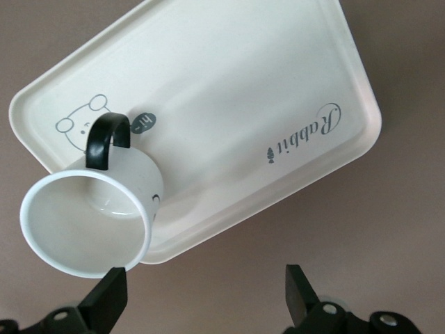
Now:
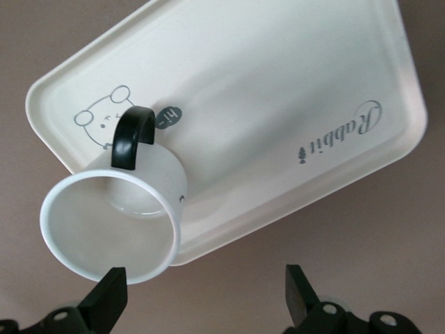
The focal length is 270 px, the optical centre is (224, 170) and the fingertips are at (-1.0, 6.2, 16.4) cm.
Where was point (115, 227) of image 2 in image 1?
[95, 227]
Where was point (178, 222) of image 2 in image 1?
[151, 219]
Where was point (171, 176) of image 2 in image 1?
[144, 176]
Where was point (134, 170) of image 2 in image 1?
[107, 170]
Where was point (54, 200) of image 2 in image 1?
[33, 199]
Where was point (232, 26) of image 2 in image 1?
[198, 39]
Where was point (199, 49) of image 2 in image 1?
[168, 59]
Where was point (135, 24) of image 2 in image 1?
[109, 38]
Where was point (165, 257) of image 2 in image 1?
[137, 253]
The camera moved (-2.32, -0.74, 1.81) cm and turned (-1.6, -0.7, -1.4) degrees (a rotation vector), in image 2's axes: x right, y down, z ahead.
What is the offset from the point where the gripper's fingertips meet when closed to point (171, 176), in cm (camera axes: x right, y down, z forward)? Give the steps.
Match in image 1: (144, 176)
Lens distortion: small
Corrected for the turn = (144, 176) rotated by (1.6, 0.7, 1.4) degrees = (148, 167)
Parallax in x = 148 − 171 = -23 px
Pixels from centre = 148 − 224 = -76 px
Depth = (focal length × move right − pixels from centre × move ahead) / parallax = (270 × (-2.32) − (-76) × 1.81) / (-23) = (-626.4 − (-137.56)) / (-23) = -488.84 / (-23) = 21.3 cm
Right of the camera = (x − centre x) × depth / focal length = (171 − 224) × 21.3 / 270 = -4.2 cm
Down from the camera = (y − centre y) × depth / focal length = (176 − 170) × 21.3 / 270 = 0.5 cm
Offset = (right, down, depth) − fingertips = (-4.2, 0.5, 21.3) − (-1.0, 6.2, 16.4) = (-3.2, -5.7, 4.9) cm
Would closing now pinch that exact spot? no
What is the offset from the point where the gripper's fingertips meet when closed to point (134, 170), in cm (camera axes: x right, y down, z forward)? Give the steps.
Match in image 1: (107, 170)
Lens distortion: small
Corrected for the turn = (107, 170) rotated by (1.6, 0.7, 1.4) degrees = (111, 160)
Parallax in x = 111 − 134 = -23 px
Pixels from centre = 111 − 224 = -113 px
Depth = (focal length × move right − pixels from centre × move ahead) / parallax = (270 × (-2.32) − (-113) × 1.81) / (-23) = (-626.4 − (-204.53)) / (-23) = -421.87 / (-23) = 18.3 cm
Right of the camera = (x − centre x) × depth / focal length = (134 − 224) × 18.3 / 270 = -6.1 cm
Down from the camera = (y − centre y) × depth / focal length = (170 − 170) × 18.3 / 270 = 0.0 cm
Offset = (right, down, depth) − fingertips = (-6.1, 0.0, 18.3) − (-1.0, 6.2, 16.4) = (-5.1, -6.2, 1.9) cm
Would closing now pinch that exact spot? no
